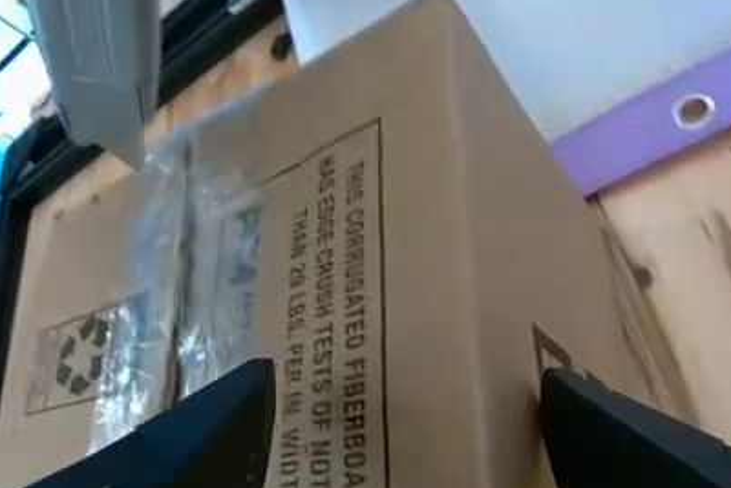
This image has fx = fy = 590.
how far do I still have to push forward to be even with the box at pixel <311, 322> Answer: 1.2 centimeters
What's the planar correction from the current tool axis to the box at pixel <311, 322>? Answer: Left 1.9 centimeters, up 0.9 centimeters
